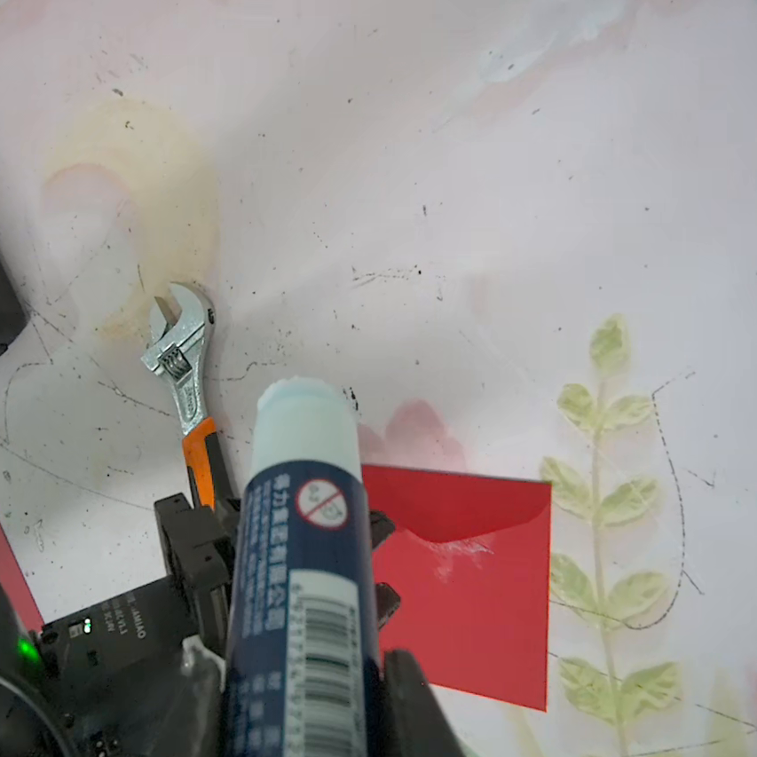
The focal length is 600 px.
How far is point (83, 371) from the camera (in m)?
0.413
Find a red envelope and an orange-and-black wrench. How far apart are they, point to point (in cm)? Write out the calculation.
Red envelope: at (463, 559), depth ≈ 31.7 cm
Orange-and-black wrench: at (173, 356), depth ≈ 37.1 cm
Offset across the image ≈ 19.3 cm
Depth offset = 37.1 - 31.7 = 5.4 cm
Total distance = √(offset across the image² + depth offset²) = √(19.3² + 5.4²) = 20.0 cm
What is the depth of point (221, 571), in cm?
22.2
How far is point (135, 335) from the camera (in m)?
0.395
